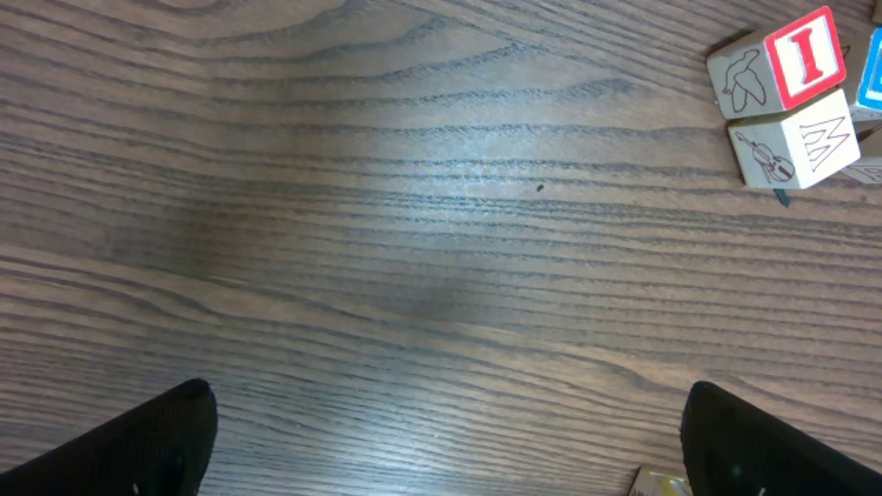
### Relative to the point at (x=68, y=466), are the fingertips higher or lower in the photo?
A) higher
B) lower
A

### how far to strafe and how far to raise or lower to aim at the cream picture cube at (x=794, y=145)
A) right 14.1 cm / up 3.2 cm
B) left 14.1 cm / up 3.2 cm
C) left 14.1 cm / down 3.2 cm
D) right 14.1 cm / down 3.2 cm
A

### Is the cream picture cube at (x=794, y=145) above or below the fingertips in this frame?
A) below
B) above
B

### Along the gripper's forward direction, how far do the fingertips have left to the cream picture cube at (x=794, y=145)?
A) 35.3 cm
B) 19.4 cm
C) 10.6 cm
C

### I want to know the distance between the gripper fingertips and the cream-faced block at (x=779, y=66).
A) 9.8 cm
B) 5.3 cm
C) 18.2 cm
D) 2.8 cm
C

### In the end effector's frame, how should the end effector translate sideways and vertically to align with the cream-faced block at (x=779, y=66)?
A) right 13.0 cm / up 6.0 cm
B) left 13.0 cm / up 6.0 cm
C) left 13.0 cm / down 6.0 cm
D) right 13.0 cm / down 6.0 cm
A

